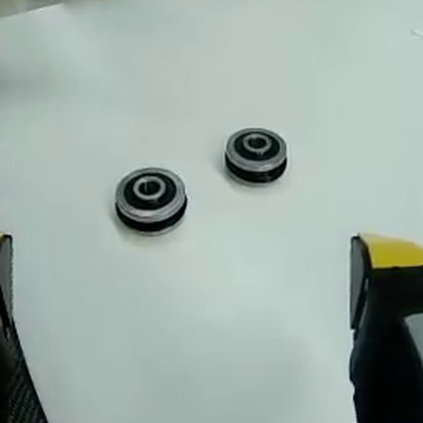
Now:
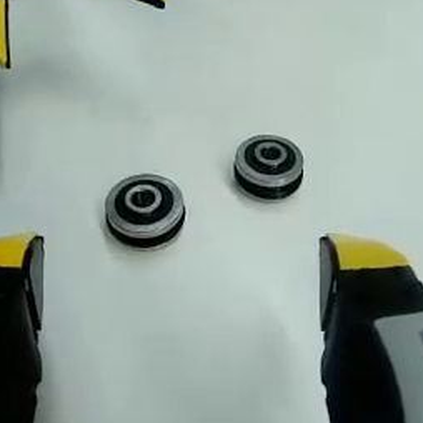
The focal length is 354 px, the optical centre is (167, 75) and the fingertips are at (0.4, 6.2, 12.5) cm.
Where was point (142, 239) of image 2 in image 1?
[150, 223]
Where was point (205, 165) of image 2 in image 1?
[198, 156]
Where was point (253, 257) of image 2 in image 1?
[251, 233]
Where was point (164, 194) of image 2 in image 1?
[167, 183]
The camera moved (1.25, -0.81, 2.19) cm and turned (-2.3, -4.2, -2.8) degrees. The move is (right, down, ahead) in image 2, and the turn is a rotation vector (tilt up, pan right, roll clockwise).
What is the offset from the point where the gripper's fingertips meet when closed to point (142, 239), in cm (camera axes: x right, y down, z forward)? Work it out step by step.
Same point in image 1: (150, 223)
Lens distortion: too large to triangulate
Depth by eye ≈ 16.2 cm
Right of the camera ≈ -1.2 cm
Down from the camera ≈ 8.1 cm
Offset = (right, down, depth) − fingertips = (-1.2, 8.1, 16.2) − (0.4, 6.2, 12.5) = (-1.6, 1.9, 3.7) cm
Would closing now pinch that exact spot? no
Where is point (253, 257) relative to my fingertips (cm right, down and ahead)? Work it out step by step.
Same point in image 1: (251, 233)
Lens distortion: too large to triangulate
Depth by eye ≈ 16.1 cm
Right of the camera ≈ 4.4 cm
Down from the camera ≈ 9.3 cm
Offset = (right, down, depth) − fingertips = (4.4, 9.3, 16.1) − (0.4, 6.2, 12.5) = (4.0, 3.1, 3.6) cm
Would closing now pinch that exact spot? no
